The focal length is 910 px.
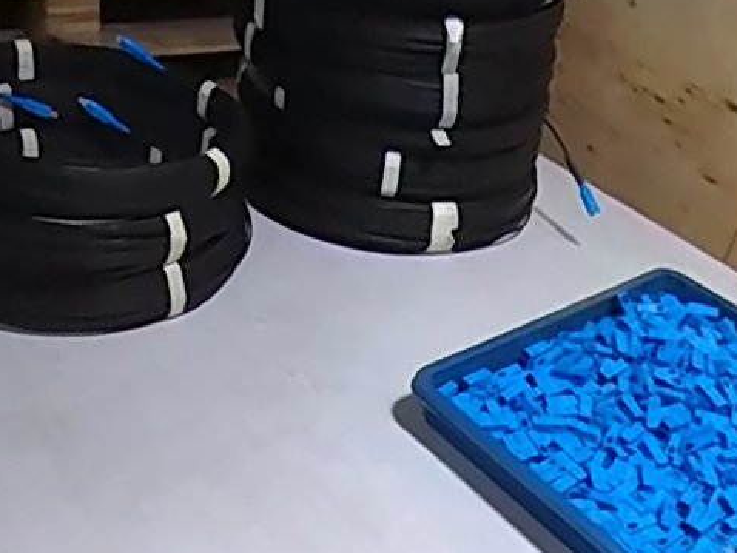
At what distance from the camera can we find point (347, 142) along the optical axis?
78.3cm

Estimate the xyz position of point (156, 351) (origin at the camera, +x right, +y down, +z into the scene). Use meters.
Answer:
(-0.156, 0.055, 0.662)

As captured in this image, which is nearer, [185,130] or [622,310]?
[622,310]

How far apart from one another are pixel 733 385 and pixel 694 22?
18.87 inches

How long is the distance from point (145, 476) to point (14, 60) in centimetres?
40.3

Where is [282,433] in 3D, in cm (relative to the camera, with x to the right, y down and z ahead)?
(-5.8, 10.6, 61.2)

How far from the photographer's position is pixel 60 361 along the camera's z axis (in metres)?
0.64

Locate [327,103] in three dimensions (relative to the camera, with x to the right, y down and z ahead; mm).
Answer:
(-35, -146, 778)

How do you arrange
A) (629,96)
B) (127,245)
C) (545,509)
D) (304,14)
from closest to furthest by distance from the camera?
(545,509), (127,245), (304,14), (629,96)

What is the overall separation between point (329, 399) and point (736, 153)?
1.937 ft

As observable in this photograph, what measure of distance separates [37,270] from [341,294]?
0.807 ft

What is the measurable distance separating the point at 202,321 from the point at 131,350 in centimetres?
6.3

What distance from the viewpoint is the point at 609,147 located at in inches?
44.47

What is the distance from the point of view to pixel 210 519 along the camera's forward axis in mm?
539

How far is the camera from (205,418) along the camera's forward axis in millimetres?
599

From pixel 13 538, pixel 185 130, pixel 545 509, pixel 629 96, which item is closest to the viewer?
pixel 13 538

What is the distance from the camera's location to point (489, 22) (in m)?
0.73

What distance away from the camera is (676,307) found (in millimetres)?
775

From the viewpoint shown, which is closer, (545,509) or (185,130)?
(545,509)

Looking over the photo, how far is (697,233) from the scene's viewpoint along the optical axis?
1.05m

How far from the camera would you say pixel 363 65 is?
0.75 meters

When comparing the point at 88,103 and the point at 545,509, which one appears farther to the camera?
the point at 88,103

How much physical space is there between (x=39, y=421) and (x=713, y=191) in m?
0.76
